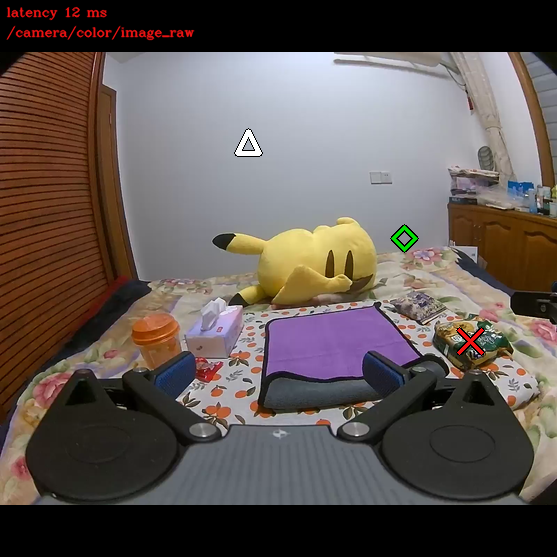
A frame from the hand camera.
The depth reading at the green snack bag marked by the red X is 15 inches.
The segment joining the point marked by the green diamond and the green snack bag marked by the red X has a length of 66 inches.
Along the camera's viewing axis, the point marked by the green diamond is 73 inches out.
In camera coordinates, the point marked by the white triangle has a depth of 64 inches.
